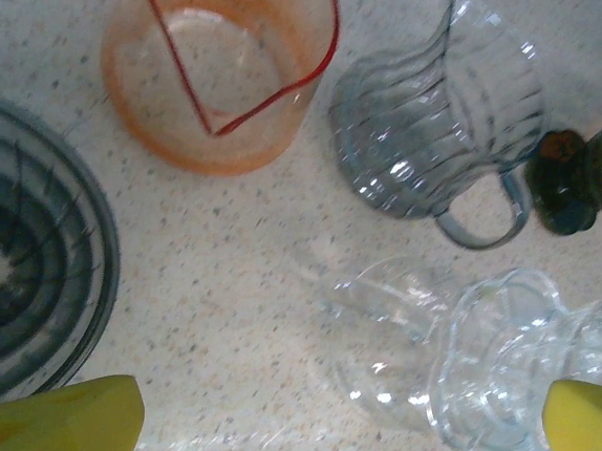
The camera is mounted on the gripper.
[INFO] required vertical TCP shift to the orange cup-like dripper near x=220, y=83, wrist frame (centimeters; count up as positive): +5.2
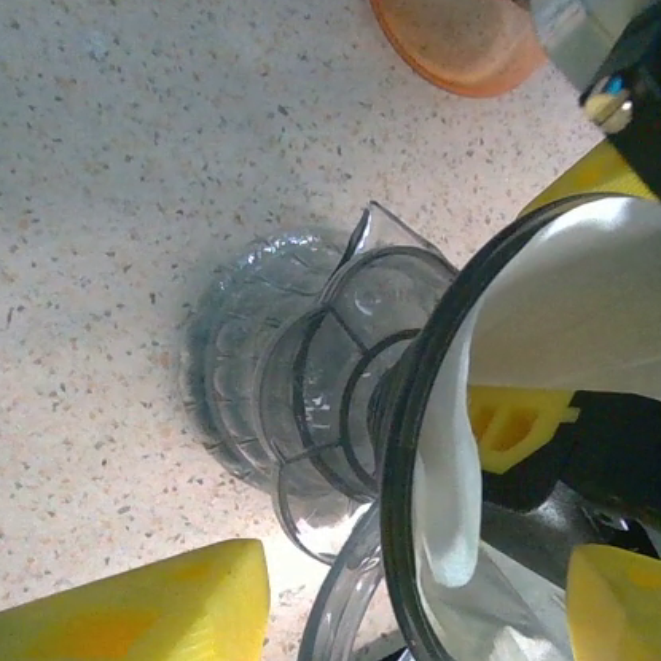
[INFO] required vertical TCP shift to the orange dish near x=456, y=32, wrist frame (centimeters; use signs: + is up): +7.3
